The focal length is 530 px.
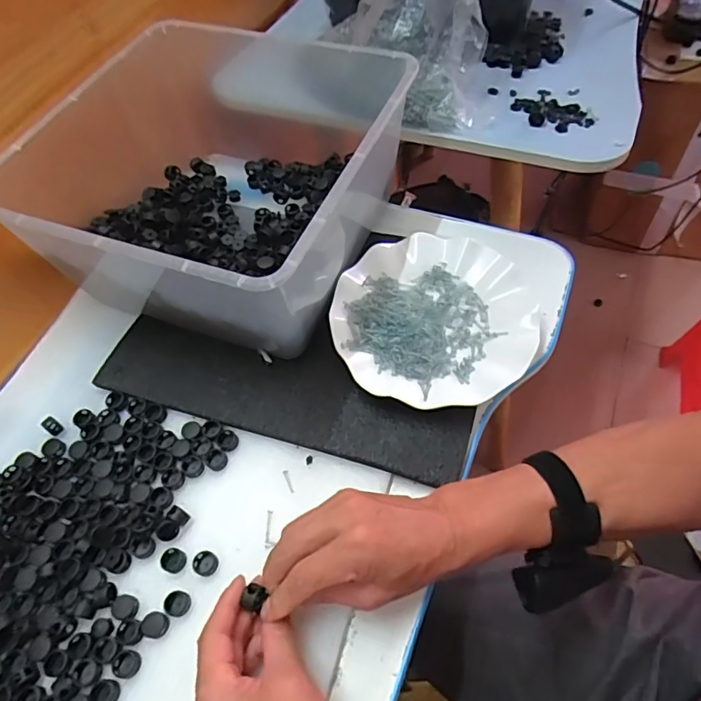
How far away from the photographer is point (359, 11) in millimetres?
622

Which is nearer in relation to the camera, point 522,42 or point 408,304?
point 408,304

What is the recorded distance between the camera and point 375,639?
38.2 cm

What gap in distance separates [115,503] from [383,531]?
234 mm

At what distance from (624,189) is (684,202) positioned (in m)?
0.15

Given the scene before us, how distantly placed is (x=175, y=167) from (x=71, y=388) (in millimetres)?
282

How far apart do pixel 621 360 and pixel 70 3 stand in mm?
1184

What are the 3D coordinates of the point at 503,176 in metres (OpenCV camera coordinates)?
(0.191, -0.216, 0.652)

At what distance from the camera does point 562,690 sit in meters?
0.46

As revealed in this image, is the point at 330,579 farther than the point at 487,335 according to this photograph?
No

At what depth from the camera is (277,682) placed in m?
0.32

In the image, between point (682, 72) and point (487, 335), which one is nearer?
point (487, 335)

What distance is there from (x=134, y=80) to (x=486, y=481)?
0.54 metres

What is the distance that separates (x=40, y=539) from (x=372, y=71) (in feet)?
1.67

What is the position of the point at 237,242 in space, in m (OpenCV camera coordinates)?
(-0.118, -0.113, 0.565)

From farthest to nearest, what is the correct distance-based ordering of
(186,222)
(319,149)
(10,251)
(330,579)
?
(319,149), (186,222), (10,251), (330,579)

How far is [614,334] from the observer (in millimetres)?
1250

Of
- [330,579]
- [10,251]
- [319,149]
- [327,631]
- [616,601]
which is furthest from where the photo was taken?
[319,149]

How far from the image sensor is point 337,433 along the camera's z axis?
0.45m

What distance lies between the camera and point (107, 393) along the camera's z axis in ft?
1.62

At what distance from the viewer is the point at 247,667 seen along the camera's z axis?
358 millimetres

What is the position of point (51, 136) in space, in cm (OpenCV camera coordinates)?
(-31.3, -22.4, 57.4)

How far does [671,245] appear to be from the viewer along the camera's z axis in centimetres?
130.4
